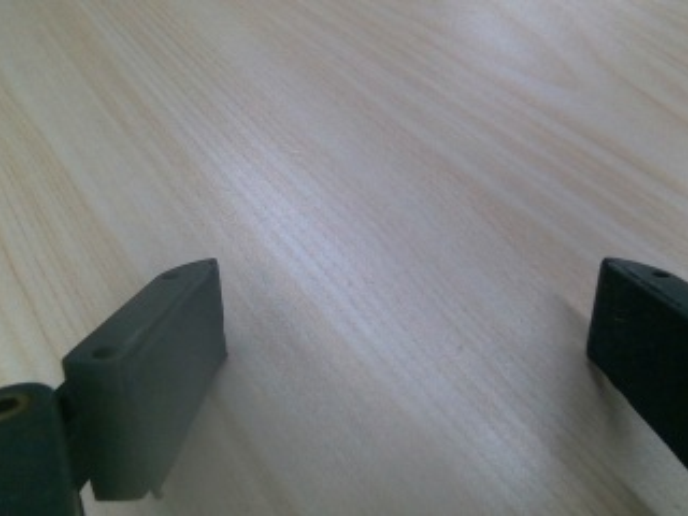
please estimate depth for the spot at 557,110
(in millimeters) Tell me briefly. That's 136 mm.
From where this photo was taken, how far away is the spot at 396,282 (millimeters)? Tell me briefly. It's about 111 mm away.
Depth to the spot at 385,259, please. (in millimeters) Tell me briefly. The spot at 385,259 sits about 115 mm away.
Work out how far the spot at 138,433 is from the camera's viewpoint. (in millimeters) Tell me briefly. That's 63 mm.
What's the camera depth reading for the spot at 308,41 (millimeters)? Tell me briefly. Roughly 154 mm.
